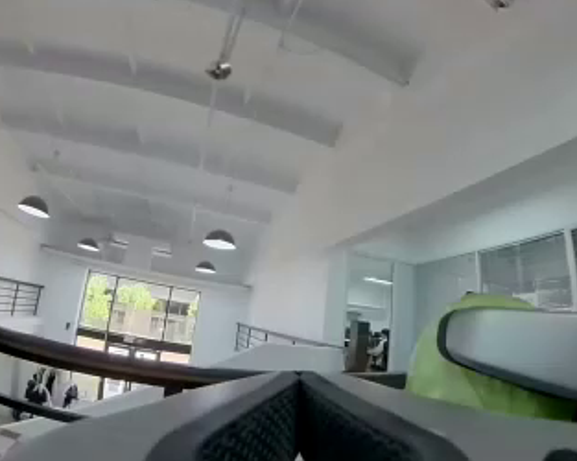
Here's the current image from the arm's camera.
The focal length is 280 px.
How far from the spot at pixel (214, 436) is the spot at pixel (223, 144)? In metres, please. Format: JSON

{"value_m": 4.354}

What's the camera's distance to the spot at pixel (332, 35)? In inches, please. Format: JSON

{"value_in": 88.2}

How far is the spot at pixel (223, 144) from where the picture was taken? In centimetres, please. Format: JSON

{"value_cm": 408.6}

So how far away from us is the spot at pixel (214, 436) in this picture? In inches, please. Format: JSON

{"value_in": 2.4}

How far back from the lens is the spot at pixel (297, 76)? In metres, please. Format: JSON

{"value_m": 2.894}

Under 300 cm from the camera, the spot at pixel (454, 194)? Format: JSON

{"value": true}

